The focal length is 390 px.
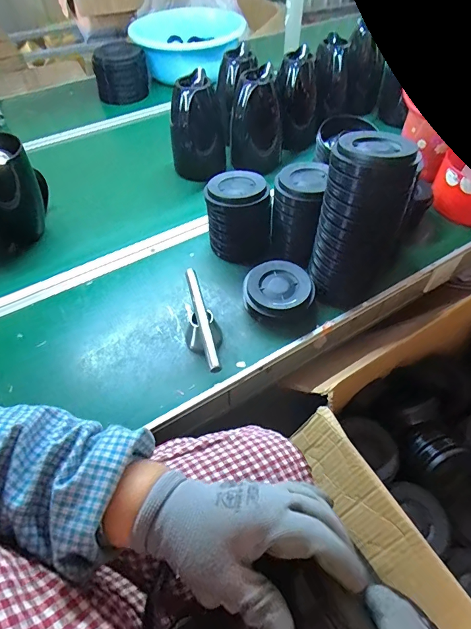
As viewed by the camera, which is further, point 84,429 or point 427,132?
point 427,132

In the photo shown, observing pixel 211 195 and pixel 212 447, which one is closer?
pixel 212 447

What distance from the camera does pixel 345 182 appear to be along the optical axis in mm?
586

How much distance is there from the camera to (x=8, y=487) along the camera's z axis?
268mm

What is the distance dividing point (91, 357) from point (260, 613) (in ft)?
1.589

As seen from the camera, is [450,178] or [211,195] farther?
[450,178]

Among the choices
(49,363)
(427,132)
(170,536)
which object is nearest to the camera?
(170,536)

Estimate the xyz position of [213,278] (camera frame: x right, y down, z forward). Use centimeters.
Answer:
(-4.4, -7.1, 76.5)

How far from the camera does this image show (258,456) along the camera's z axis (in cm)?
45.7

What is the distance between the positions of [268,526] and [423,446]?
1.744 ft

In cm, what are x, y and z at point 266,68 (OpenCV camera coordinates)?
(7.1, -56.1, 88.2)

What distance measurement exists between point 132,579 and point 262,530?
0.202m

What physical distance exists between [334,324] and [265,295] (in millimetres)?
130

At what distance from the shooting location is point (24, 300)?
2.306ft

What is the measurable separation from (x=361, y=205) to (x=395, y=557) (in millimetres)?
492

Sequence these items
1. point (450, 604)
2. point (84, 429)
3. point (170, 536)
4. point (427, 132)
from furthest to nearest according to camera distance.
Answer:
point (427, 132)
point (450, 604)
point (84, 429)
point (170, 536)

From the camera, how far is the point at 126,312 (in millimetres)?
705

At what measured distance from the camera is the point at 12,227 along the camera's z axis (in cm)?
84.8

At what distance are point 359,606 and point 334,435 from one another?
1.096 feet

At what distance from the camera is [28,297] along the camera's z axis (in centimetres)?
70.6

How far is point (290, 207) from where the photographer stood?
2.394 ft

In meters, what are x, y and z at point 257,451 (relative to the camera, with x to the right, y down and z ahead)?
(0.026, 0.164, 0.463)

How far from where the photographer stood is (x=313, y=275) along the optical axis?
722 millimetres
